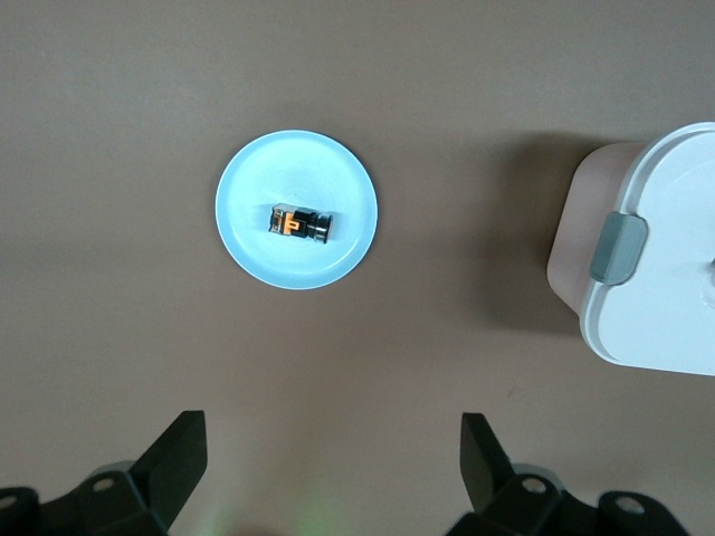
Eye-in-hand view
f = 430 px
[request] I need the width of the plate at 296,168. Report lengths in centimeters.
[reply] 18.6
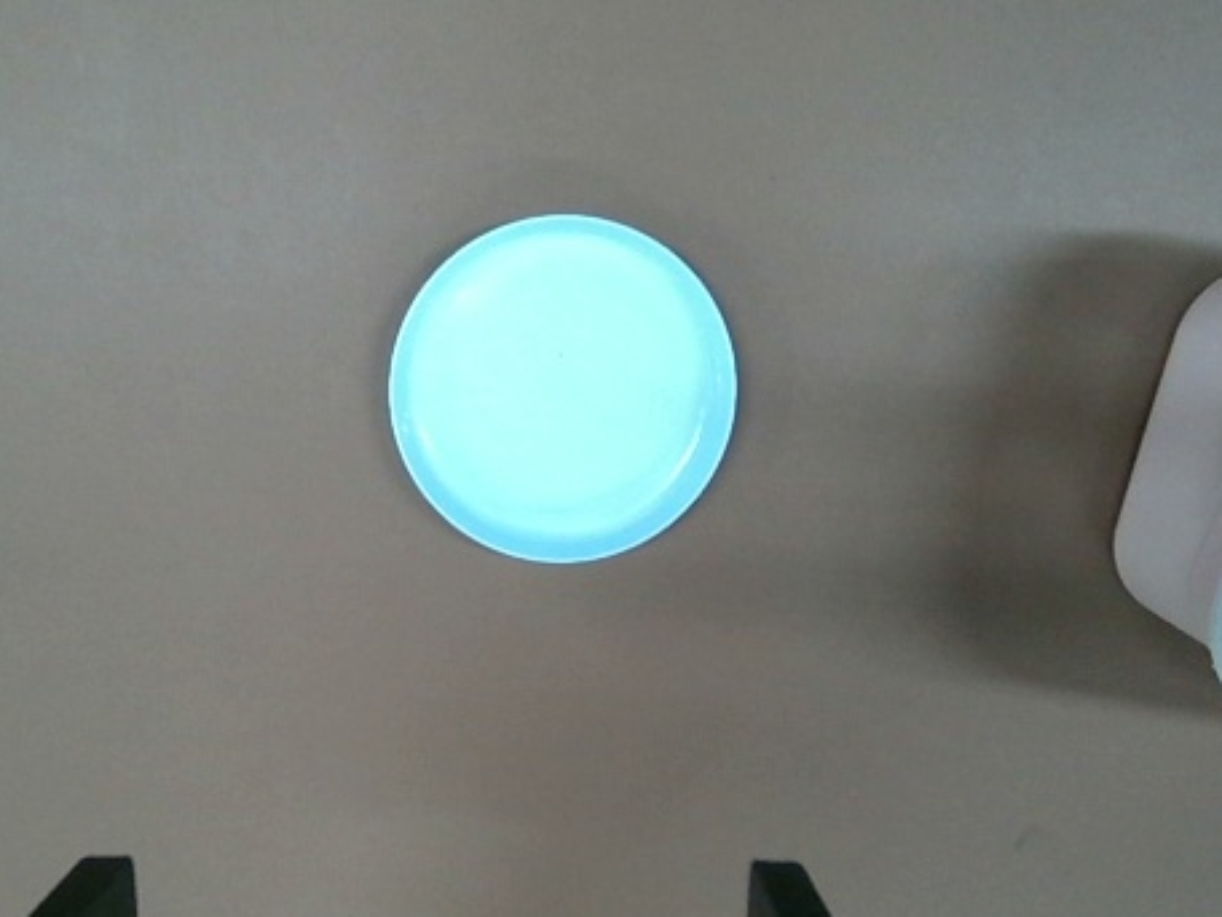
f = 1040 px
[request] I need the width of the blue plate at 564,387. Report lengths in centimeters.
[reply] 18.6
